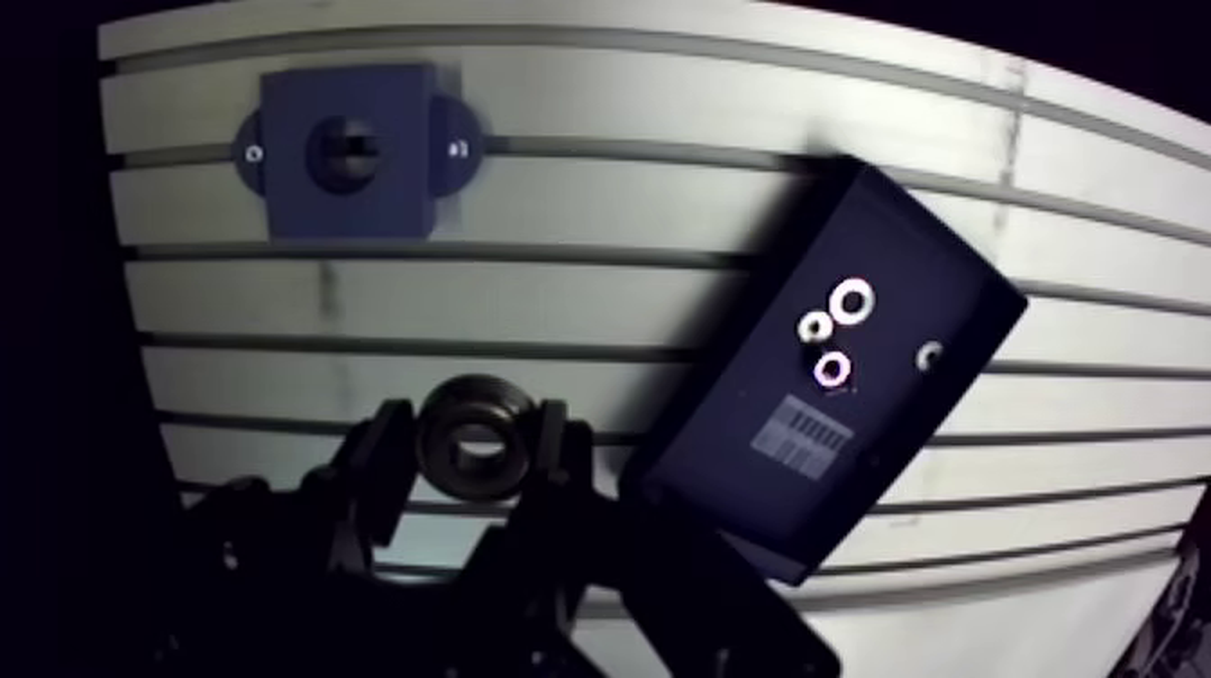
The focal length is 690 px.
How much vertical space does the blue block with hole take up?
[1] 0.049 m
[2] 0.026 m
[2]
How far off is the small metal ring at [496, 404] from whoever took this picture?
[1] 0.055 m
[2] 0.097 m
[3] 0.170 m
[3]
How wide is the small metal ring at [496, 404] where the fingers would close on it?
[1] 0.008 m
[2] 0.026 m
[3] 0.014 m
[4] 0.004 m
[2]
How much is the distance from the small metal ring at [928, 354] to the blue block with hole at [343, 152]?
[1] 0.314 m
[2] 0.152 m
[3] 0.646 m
[1]
